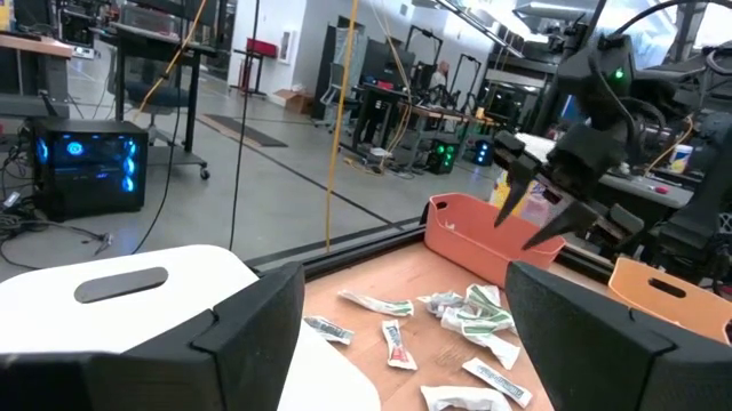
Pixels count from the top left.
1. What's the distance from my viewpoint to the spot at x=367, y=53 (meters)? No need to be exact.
Around 4.39m.
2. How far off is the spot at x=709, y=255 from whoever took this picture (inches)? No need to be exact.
Around 24in.
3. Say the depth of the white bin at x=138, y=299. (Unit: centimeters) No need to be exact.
Around 26cm.
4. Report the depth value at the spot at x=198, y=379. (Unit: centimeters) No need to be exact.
Around 5cm.
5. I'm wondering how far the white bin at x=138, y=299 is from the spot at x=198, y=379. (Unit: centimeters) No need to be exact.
Around 25cm.
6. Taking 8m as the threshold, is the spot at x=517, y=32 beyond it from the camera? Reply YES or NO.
NO.
